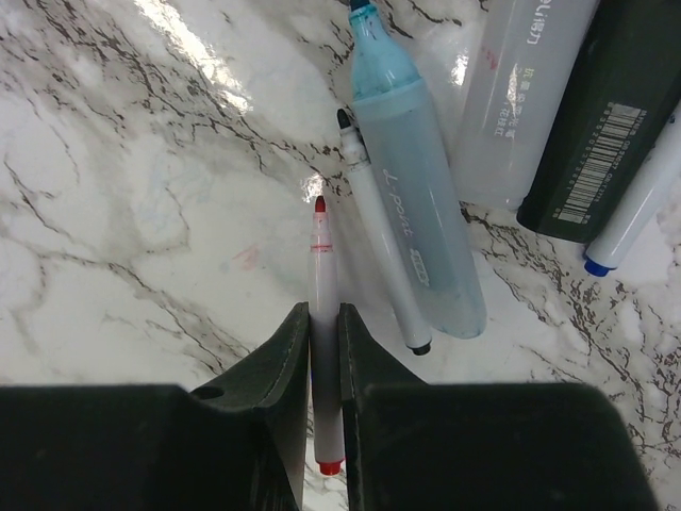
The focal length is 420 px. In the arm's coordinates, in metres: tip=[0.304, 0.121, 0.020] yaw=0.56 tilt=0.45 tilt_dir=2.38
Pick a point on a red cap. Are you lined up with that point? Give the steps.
Red cap: at (330, 468)
Where the gripper would land: (326, 313)
Offset right in the picture ~ 0.006 m
Offset up in the picture ~ -0.032 m
Picture right, in the arm's axes = (cos(yaw), sin(yaw)) = (cos(0.56), sin(0.56)) = (0.847, 0.531)
Picture up, in the arm's axes = (-sin(yaw), cos(yaw)) = (-0.531, 0.847)
Move = offset right * picture right + offset up * picture up = 0.006 * (0.847, 0.531) + (-0.032) * (-0.531, 0.847) = (0.022, -0.024) m
Goal = tip + move = (0.304, 0.121) + (0.022, -0.024) = (0.326, 0.097) m
Length of the move = sqrt(0.022**2 + (-0.024)**2) = 0.033 m
Lined up (within 0.02 m)? 0.033 >= 0.02, so no
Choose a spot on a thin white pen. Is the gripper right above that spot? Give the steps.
Thin white pen: at (325, 303)
Where the gripper would land: (326, 313)
Offset right in the picture ~ 0.002 m
Offset up in the picture ~ 0.012 m
Picture right, in the arm's axes = (cos(yaw), sin(yaw)) = (cos(0.56), sin(0.56)) = (0.847, 0.531)
Picture up, in the arm's axes = (-sin(yaw), cos(yaw)) = (-0.531, 0.847)
Move = offset right * picture right + offset up * picture up = 0.002 * (0.847, 0.531) + 0.012 * (-0.531, 0.847) = (-0.005, 0.011) m
Goal = tip + move = (0.304, 0.121) + (-0.005, 0.011) = (0.299, 0.132) m
Length of the move = sqrt((-0.005)**2 + 0.011**2) = 0.012 m
Lined up (within 0.02 m)? 0.012 < 0.02, so yes
